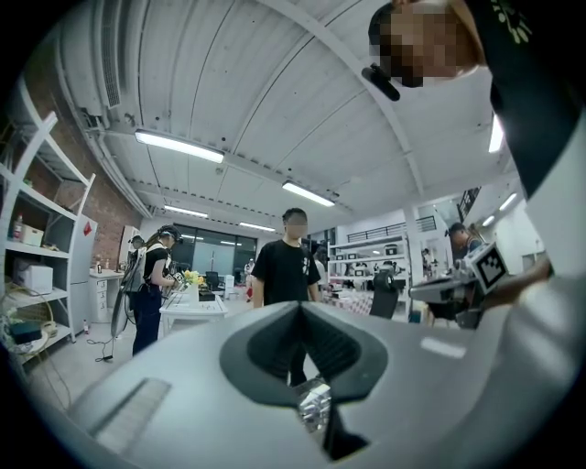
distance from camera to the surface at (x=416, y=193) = 2.6 m
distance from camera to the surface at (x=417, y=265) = 2.4 m
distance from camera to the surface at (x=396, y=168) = 2.0 m
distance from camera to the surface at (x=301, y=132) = 1.6 m
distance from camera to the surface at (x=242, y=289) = 4.6 m
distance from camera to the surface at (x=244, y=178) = 2.5 m
